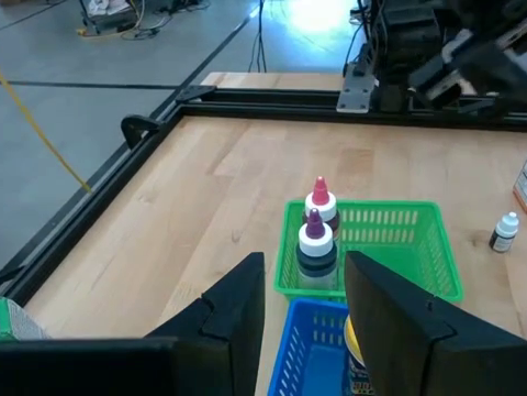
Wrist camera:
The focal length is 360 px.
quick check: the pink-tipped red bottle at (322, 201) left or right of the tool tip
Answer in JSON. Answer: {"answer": "right"}
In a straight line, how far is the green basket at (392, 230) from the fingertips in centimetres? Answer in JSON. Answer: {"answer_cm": 28.6}
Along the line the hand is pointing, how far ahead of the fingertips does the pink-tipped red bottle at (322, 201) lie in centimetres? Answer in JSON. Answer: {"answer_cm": 18.2}
